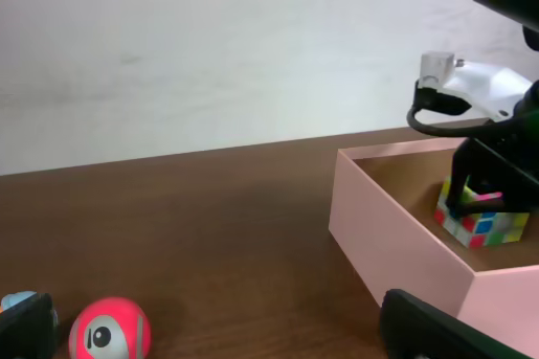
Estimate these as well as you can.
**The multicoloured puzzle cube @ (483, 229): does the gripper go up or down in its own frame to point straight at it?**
It's down in the gripper's frame.

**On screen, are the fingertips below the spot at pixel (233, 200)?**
Yes.

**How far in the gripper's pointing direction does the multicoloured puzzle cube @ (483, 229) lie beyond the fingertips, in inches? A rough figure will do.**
Roughly 8 inches ahead of the tips.

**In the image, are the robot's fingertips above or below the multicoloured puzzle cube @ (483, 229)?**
In the image, the robot's fingertips are below the multicoloured puzzle cube @ (483, 229).

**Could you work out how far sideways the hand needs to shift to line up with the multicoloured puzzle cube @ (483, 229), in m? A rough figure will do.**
My estimate is 0.26 metres to the right.

